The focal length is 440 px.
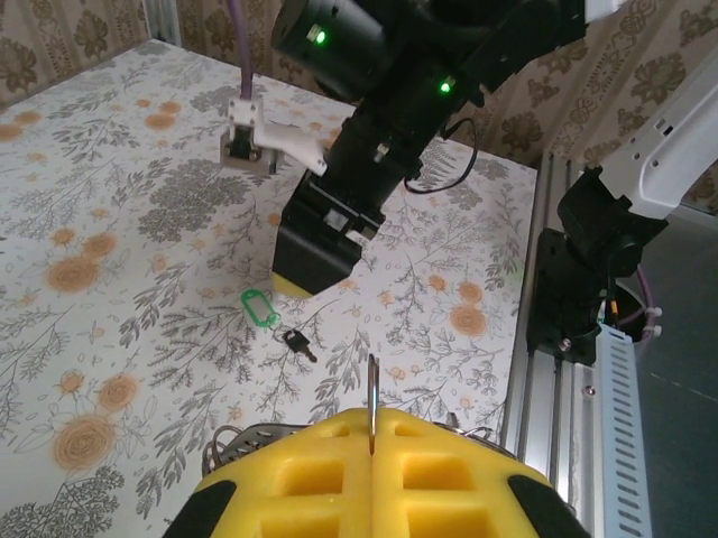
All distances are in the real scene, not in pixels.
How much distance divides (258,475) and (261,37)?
2.819 feet

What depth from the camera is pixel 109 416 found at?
0.342 metres

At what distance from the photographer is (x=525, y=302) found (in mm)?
501

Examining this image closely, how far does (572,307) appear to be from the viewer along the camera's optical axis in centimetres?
48.0

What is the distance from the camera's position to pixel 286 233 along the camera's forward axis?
0.293 meters

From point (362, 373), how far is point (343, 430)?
33.2cm

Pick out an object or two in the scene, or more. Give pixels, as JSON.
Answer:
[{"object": "keyring", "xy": [373, 414]}]

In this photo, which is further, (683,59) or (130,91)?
(130,91)

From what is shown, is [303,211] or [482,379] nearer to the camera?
[303,211]

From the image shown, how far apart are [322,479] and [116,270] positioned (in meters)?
0.436

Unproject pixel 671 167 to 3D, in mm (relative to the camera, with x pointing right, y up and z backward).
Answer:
(260, 86, -365)

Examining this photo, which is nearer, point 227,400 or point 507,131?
point 227,400

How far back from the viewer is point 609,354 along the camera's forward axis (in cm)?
47.0

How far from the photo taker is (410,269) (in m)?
0.504

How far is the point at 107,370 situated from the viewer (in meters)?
0.366

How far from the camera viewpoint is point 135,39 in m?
0.783

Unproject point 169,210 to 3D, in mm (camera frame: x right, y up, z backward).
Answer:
(-222, 69, -501)

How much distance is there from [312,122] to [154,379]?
1.490 feet
